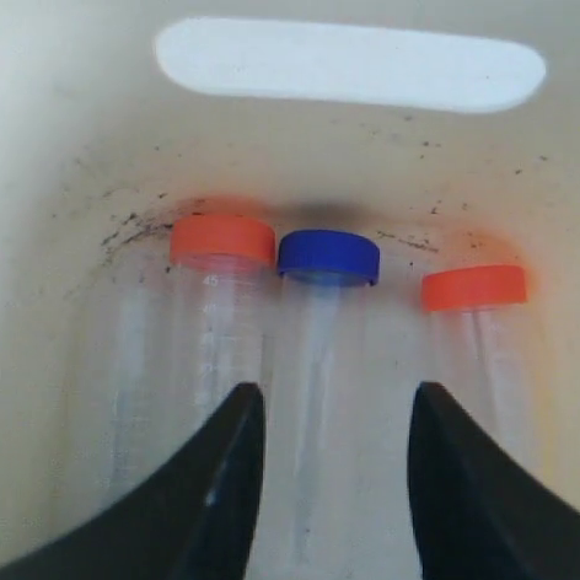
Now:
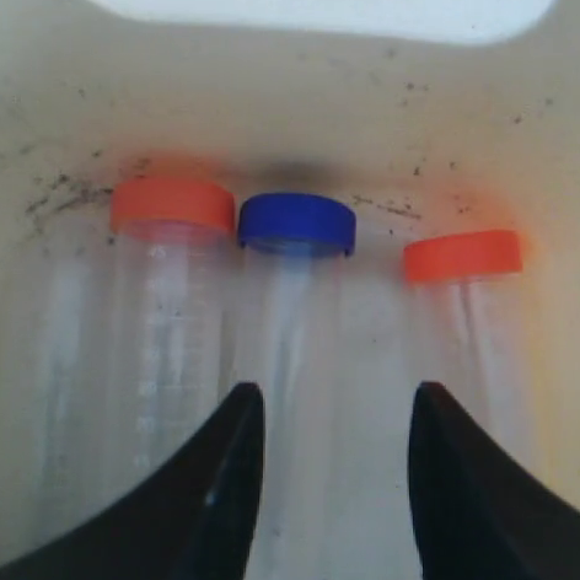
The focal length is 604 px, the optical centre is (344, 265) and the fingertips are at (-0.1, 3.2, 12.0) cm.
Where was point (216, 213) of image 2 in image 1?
[259, 247]
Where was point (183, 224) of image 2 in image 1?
[231, 257]
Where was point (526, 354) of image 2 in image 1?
[530, 375]
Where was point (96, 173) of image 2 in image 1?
[159, 211]
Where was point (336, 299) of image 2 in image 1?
[361, 324]
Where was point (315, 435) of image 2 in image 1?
[343, 446]
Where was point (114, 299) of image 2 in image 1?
[172, 321]
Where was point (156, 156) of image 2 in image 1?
[210, 197]
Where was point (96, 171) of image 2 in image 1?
[159, 210]
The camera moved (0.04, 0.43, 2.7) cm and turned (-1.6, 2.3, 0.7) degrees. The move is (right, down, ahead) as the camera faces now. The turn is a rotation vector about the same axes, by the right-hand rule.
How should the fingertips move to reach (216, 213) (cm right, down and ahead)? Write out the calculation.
In image 1: (259, 247)
Lens distortion: small
With the camera's turn undone = (259, 247) rotated by (1.6, -2.3, -0.7) degrees = (234, 231)
Shift in x = 234 - 216 = 18 px
Pixels from centre = 234 - 344 = -110 px
Depth = (focal length × move right - pixels from centre × move ahead) / shift = (604 × 0.04 - (-110) × 2.7) / 18 = (24.16 - (-297)) / 18 = 321.16 / 18 = 17.8 cm
Right of the camera = (x - centre x) × depth / focal length = (216 - 344) × 17.8 / 604 = -3.8 cm
Down from the camera = (y - centre y) × depth / focal length = (213 - 265) × 17.8 / 604 = -1.5 cm
From the fingertips = (right, down, depth) - fingertips = (-3.8, -1.5, 17.8) - (-0.1, 3.2, 12.0) = (-3.7, -4.7, 5.8) cm
Between the fingers? no
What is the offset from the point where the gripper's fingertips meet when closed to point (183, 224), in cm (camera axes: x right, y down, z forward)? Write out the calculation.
In image 1: (231, 257)
Lens distortion: small
With the camera's turn undone = (231, 257) rotated by (1.6, -2.3, -0.7) degrees = (205, 242)
Shift in x = 205 - 183 = 22 px
Pixels from centre = 205 - 344 = -139 px
Depth = (focal length × move right - pixels from centre × move ahead) / shift = (604 × 0.04 - (-139) × 2.7) / 22 = (24.16 - (-375.3)) / 22 = 399.46 / 22 = 18.2 cm
Right of the camera = (x - centre x) × depth / focal length = (183 - 344) × 18.2 / 604 = -4.9 cm
Down from the camera = (y - centre y) × depth / focal length = (224 - 265) × 18.2 / 604 = -1.2 cm
From the fingertips = (right, down, depth) - fingertips = (-4.9, -1.2, 18.2) - (-0.1, 3.2, 12.0) = (-4.8, -4.4, 6.2) cm
Between the fingers? no
